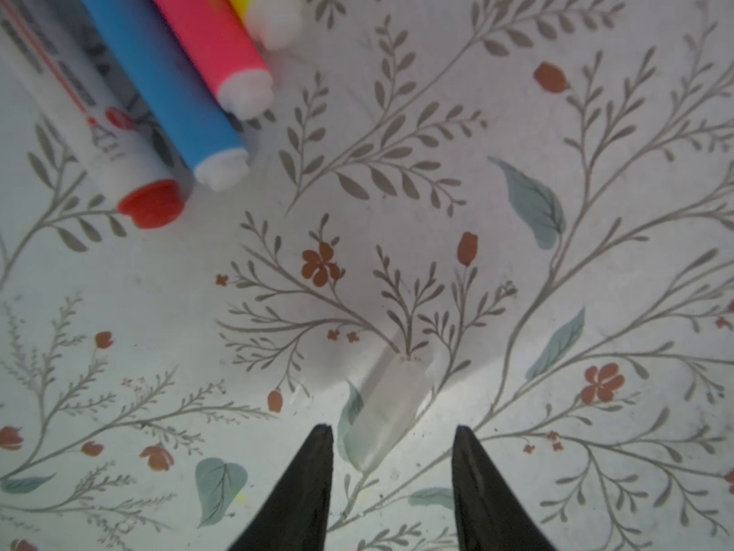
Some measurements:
Q1. If the blue pen at (165, 86) switched sides relative to the gripper, would it end up on the camera's right?
A1. Yes.

Q2. In a 1x2 grid whose cells are indexed by increasing x, which cell contains the white pen at (79, 109), column 0 or column 1?
A2. Column 0.

Q3. Does moving the white pen at (79, 109) a short way to the left in the image take it farther from the pink pen at (208, 42)?
A3. Yes.

Q4. Which half, bottom or top, does the blue pen at (165, 86) occupy after the frame is given a three-quarter turn anticlockwise?
A4. Top.

